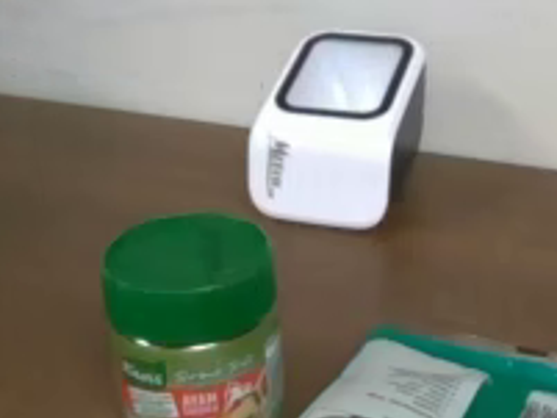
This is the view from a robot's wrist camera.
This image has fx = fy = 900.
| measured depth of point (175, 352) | 33.7 cm |
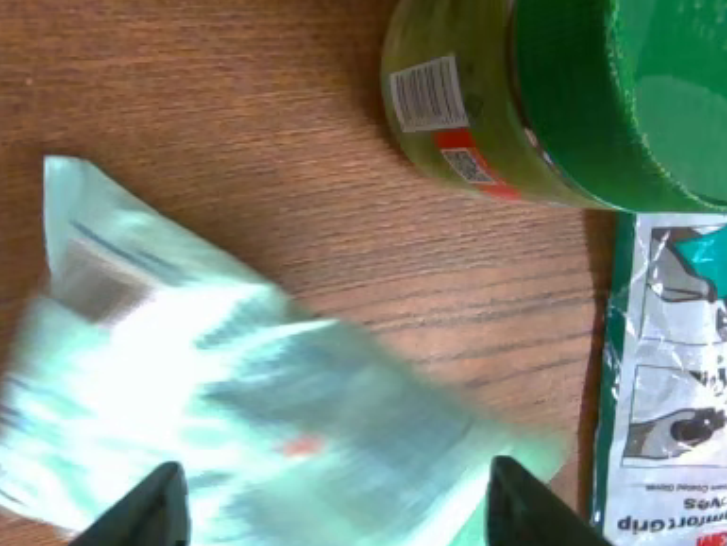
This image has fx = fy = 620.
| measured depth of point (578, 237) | 20.5 cm |
